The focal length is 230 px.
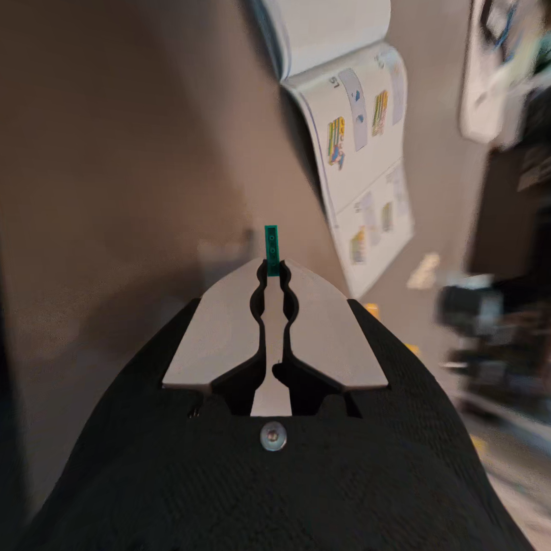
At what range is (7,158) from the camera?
0.087 meters

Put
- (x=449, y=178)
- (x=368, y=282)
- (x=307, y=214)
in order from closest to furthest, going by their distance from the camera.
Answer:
(x=307, y=214)
(x=368, y=282)
(x=449, y=178)

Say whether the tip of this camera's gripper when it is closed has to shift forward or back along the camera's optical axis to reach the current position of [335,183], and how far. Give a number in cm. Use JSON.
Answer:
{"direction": "forward", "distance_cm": 4.4}

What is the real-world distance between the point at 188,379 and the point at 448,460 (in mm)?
65

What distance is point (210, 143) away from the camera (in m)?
0.130

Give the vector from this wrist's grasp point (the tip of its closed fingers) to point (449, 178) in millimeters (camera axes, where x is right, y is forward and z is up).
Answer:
(248, 185, 130)

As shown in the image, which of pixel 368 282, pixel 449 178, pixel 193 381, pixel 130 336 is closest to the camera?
pixel 193 381

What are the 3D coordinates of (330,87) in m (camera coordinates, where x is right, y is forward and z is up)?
(0.038, 0.159, 0.129)

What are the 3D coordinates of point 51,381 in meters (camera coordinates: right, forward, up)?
(-0.100, 0.104, -0.048)

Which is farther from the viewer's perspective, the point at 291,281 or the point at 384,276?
the point at 384,276

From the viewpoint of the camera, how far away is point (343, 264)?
0.219 m

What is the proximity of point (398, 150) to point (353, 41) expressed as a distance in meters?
0.103

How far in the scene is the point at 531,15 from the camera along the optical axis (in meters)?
0.422

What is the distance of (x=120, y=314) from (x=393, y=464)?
124 millimetres

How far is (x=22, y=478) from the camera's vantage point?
102 mm

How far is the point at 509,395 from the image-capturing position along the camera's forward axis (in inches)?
121.37

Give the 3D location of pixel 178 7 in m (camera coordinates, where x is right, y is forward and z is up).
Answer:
(-0.047, 0.111, 0.129)

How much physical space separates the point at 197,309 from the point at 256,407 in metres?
0.132

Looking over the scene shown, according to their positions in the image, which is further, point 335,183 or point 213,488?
point 335,183

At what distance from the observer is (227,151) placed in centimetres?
13.6

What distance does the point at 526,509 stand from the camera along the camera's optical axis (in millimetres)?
2861

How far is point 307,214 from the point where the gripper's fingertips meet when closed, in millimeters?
60

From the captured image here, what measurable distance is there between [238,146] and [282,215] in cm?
5.2

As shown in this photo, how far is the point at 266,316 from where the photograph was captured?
17.4 centimetres

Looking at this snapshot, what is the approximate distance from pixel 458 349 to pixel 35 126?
0.710 metres

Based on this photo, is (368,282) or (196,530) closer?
(196,530)

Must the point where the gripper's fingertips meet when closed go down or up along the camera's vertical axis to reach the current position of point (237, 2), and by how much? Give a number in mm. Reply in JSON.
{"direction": "up", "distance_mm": 142}
